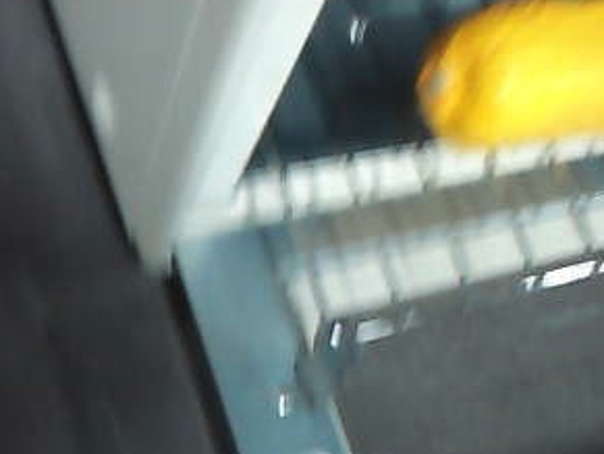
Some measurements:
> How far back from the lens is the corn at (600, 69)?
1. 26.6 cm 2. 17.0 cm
1
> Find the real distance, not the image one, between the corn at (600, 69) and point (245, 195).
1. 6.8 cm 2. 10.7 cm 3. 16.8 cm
2
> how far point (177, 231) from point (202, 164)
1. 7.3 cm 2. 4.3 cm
2
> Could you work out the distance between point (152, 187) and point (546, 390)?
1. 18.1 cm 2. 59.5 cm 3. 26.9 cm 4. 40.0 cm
1
